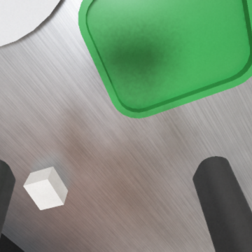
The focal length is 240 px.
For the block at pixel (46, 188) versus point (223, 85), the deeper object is the block at pixel (46, 188).
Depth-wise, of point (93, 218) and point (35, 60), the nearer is point (35, 60).
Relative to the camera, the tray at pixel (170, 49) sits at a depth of 24 cm.
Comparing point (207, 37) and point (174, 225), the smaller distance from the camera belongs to point (207, 37).
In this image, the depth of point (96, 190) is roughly 33 cm.
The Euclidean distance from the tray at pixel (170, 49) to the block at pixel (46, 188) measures 22 cm.
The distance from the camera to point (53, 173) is 31 cm.
